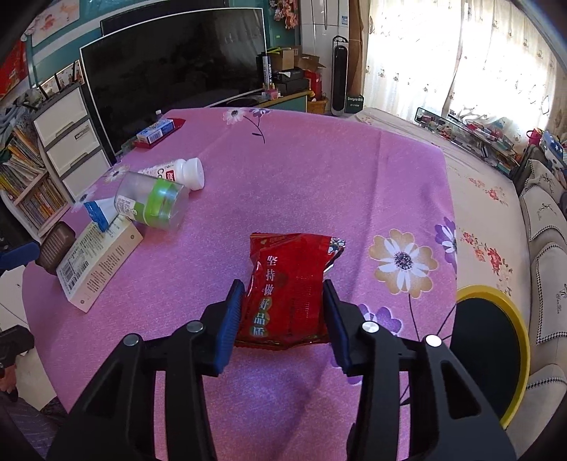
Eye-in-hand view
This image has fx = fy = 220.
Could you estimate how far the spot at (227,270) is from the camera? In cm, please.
about 18.7 centimeters
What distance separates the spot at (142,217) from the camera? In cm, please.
about 18.1 centimeters
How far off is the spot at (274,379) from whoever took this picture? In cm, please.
about 12.8 centimeters
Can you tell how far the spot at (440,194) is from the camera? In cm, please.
about 23.0 centimeters
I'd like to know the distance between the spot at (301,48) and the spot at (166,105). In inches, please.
about 54.0 inches
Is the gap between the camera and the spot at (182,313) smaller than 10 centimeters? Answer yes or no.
no
